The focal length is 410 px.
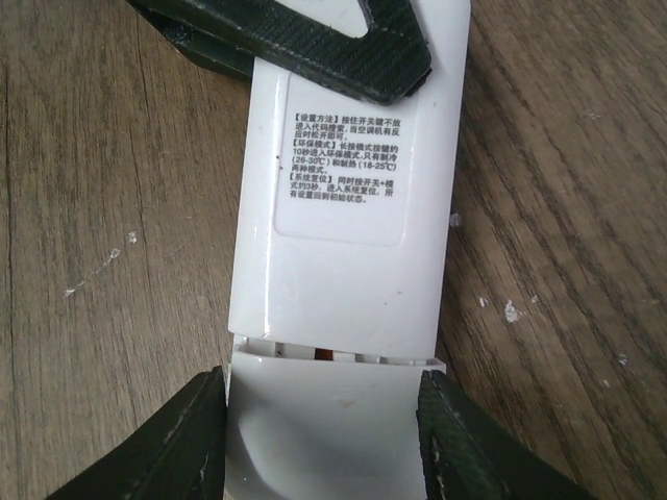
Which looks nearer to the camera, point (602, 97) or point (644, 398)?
point (644, 398)

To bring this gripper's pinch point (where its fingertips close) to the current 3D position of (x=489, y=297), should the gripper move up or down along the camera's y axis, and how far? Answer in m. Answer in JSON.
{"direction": "up", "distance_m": 0.020}

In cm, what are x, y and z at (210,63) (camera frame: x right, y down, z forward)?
(-3.8, -5.9, 12.7)

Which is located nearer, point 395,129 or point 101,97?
point 395,129

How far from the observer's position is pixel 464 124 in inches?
5.36

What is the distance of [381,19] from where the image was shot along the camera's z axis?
3.50 inches

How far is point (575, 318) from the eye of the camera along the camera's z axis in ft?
0.377

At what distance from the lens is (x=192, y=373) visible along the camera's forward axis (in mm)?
127

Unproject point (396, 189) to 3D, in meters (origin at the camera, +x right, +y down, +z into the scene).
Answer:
(0.015, -0.015, 0.097)

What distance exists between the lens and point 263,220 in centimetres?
10.0

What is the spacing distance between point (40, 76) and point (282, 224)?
0.150 metres

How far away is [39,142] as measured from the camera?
162mm

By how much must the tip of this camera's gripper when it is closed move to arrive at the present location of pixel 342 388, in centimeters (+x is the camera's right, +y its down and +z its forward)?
(0.1, -0.2, -0.1)

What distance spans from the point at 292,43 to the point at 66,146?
0.119 meters

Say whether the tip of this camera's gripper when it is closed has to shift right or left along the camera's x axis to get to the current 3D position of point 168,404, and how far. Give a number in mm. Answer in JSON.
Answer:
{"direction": "left", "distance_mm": 32}

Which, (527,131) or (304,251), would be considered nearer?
(304,251)

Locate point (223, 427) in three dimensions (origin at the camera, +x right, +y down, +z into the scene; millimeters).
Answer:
(-25, 41, 94)

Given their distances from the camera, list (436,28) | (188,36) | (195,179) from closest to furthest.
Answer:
(436,28), (188,36), (195,179)

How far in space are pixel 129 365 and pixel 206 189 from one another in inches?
2.52

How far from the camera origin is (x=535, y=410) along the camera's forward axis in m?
0.110

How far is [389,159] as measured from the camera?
0.318 ft

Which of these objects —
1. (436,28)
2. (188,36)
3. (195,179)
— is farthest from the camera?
(195,179)

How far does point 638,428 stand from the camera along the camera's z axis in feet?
0.345

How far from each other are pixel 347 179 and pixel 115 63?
0.132 meters

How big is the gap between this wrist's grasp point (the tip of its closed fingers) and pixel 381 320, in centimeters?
2.1

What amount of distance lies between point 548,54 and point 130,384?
0.583ft

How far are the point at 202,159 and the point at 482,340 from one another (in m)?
0.112
